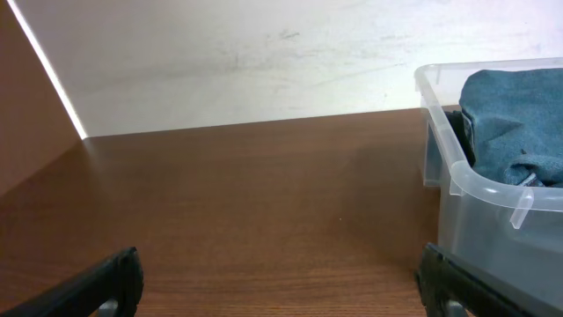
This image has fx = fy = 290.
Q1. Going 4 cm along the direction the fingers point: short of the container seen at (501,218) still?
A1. yes

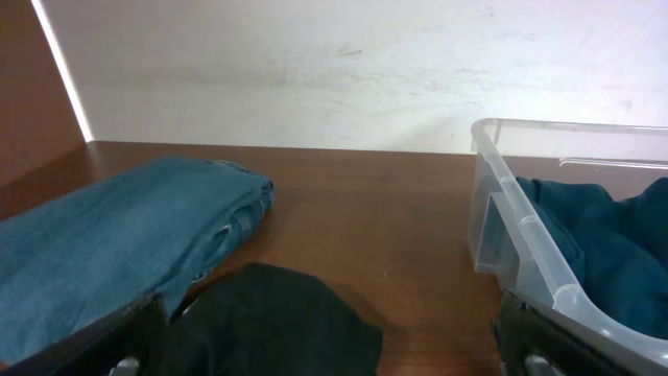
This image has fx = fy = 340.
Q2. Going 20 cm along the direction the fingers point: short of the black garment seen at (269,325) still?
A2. no

